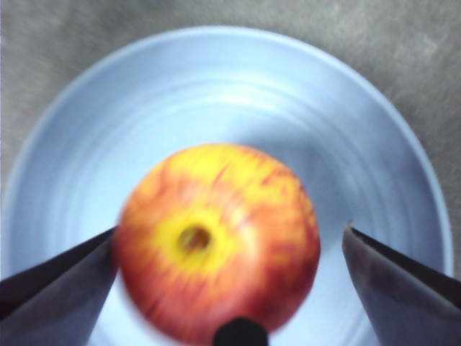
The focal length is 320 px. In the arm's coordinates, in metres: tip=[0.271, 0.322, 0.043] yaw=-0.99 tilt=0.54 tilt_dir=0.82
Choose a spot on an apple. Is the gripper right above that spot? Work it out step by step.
Apple: pixel (217, 243)
Spot straight below the gripper: (236, 234)
Offset right in the image ≈ 0.000 m
Offset up in the image ≈ -0.001 m
Image right, in the arm's axes = (cos(yaw), sin(yaw)) = (cos(-0.99), sin(-0.99)) = (0.549, -0.836)
Image up, in the arm's axes = (-sin(yaw), cos(yaw)) = (0.836, 0.549)
Move = offset right × image right + offset up × image up = 0.000 × (0.549, -0.836) + (-0.001) × (0.836, 0.549) = (-0.001, -0.001) m
New position = tip + move = (0.271, 0.322) + (-0.001, -0.001) = (0.270, 0.321) m
Distance to move = √((-0.001)² + (-0.001)²) = 0.001 m
Lined up (within 0.02 m)? 0.001 < 0.02, so yes
